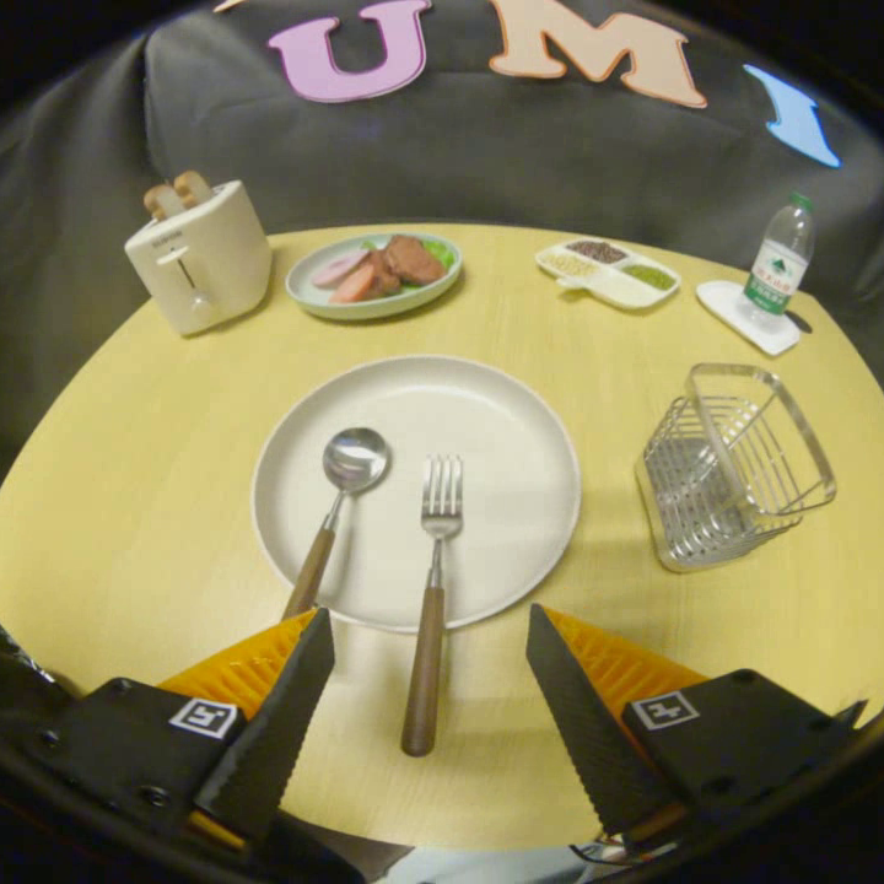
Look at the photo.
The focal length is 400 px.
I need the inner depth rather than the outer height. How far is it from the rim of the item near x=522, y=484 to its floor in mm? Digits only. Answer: 24
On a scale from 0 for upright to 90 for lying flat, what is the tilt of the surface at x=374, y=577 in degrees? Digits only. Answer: 87
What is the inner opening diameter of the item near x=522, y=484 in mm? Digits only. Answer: 199
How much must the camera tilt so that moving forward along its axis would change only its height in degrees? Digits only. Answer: 35
